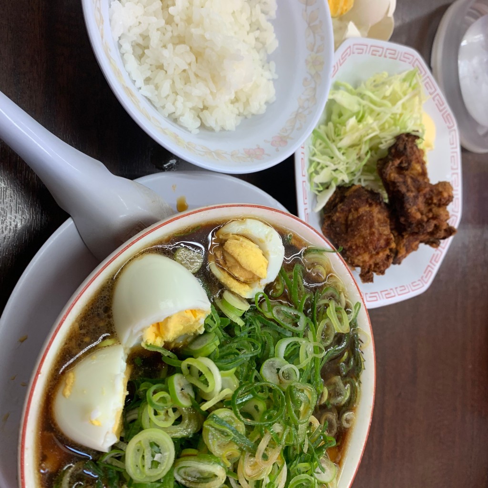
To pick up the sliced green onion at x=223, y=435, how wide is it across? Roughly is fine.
approx. 0.02 m
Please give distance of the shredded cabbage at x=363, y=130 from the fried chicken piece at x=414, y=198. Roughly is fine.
approx. 0.06 m
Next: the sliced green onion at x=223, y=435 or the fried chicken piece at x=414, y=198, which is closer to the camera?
the sliced green onion
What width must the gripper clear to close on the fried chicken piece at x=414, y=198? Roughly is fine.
approx. 0.05 m
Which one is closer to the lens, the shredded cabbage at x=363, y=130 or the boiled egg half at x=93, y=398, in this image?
the boiled egg half
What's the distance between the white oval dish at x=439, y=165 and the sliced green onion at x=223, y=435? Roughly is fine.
approx. 0.29 m
